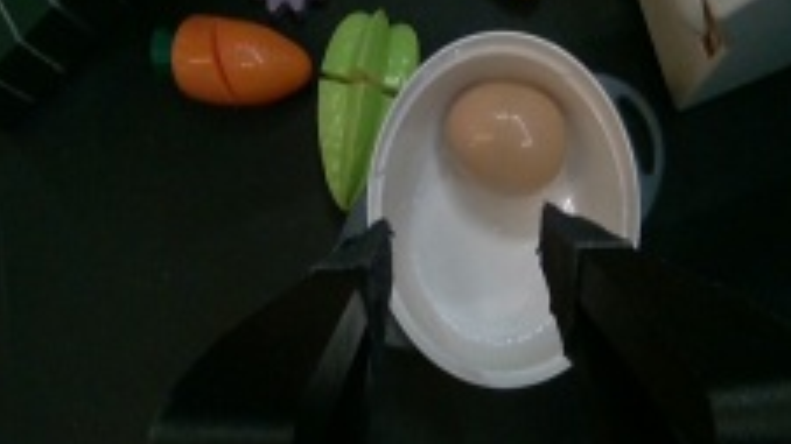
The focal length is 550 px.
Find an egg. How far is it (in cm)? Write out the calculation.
Location: (509, 138)
Endpoints: (446, 138), (565, 138)
Span in pixels = 565 - 446 = 119 px
Physical span ~ 5.5 cm
Distance = focal length * physical span / span in pixels = 550 * 5.5 / 119 = 25.4 cm
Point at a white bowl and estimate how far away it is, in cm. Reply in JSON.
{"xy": [470, 288], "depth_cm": 26.8}
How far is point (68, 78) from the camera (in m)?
0.302
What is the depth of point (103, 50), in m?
0.304
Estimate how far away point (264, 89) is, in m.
0.273
